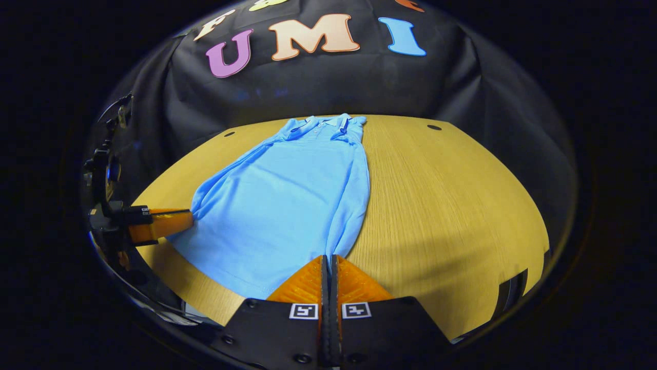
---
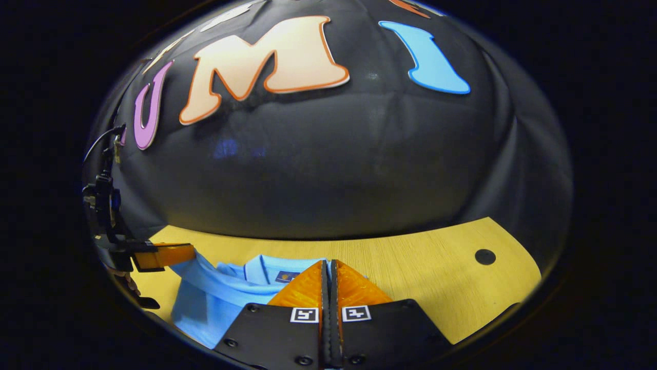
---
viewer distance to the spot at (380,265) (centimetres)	24.7
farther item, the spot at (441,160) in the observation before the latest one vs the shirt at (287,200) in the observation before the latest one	spot at (441,160) in the observation before the latest one
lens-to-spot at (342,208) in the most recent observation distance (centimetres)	29.9
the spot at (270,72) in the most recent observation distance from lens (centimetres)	20.2
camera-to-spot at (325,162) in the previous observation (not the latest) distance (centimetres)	31.1
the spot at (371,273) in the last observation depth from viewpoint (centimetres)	23.3
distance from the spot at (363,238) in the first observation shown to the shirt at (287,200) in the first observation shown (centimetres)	12.4
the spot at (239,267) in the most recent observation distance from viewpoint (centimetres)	25.6
